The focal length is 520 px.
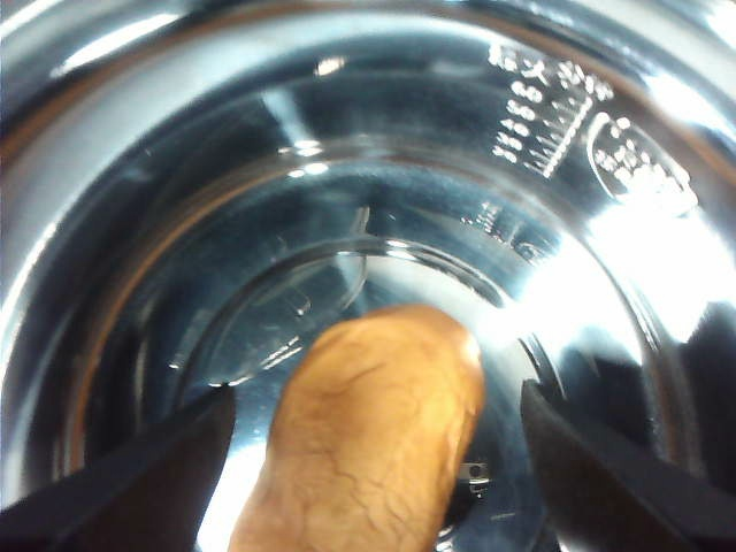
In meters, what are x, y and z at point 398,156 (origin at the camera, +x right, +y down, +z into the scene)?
(0.006, -0.037, 0.163)

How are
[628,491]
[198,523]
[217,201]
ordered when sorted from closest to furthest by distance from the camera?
[628,491] → [198,523] → [217,201]

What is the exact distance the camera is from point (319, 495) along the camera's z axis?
0.358ft

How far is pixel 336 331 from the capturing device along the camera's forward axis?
0.121m

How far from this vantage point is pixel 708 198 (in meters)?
0.109

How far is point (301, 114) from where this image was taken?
0.487ft

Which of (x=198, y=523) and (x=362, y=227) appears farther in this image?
(x=362, y=227)

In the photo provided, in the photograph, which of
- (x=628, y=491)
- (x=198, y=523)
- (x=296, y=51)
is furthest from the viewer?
(x=296, y=51)

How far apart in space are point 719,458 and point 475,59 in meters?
0.115

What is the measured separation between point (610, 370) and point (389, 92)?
10.3 centimetres

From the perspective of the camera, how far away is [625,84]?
4.27 inches

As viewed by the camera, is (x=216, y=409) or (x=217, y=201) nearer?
(x=216, y=409)

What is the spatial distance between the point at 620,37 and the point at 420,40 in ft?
0.141

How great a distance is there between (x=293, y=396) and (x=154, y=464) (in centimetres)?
3.4

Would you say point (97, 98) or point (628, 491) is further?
point (97, 98)

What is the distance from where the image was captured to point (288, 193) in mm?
174

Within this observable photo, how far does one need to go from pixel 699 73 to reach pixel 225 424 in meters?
0.120

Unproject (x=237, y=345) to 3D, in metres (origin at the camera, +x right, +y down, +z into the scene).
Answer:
(-0.051, 0.026, 0.187)

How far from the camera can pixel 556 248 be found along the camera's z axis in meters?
0.158

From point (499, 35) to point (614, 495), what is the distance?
0.306ft

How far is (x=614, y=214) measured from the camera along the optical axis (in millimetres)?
135

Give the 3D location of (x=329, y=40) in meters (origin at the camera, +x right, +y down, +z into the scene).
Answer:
(-0.012, -0.056, 0.124)

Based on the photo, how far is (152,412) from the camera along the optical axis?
18.2 cm
